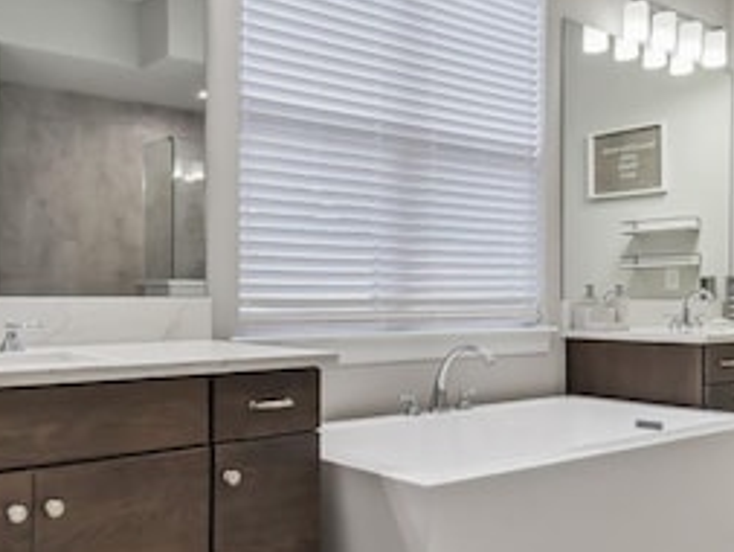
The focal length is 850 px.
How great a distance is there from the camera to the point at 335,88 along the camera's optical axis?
2.81 metres

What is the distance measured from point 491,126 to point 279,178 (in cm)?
98

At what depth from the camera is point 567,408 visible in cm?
315

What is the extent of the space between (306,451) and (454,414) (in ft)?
3.21

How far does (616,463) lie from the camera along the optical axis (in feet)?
7.00

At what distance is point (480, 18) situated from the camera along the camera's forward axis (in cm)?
321

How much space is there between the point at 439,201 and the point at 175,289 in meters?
1.10

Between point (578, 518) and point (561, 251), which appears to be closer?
point (578, 518)

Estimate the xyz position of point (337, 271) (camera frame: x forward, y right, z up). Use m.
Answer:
(2.79, -0.09, 0.01)

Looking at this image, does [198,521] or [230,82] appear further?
[230,82]

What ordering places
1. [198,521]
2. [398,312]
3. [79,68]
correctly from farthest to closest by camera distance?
1. [398,312]
2. [79,68]
3. [198,521]

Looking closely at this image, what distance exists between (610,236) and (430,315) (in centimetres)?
105

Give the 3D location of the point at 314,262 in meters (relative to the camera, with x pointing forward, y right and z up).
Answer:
(2.73, -0.16, 0.04)

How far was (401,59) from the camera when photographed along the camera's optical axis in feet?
9.80

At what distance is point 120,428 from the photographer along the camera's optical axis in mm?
1695

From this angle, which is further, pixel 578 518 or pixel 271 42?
pixel 271 42

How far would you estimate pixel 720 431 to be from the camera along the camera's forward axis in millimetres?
2426

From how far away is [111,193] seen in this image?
2.31 meters

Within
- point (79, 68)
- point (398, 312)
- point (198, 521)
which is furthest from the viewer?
point (398, 312)

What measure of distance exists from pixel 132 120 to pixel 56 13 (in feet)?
1.04

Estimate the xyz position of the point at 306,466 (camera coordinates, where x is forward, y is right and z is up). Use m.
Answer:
(1.96, -0.14, -0.45)

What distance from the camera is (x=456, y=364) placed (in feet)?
10.0

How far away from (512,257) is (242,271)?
3.89 feet
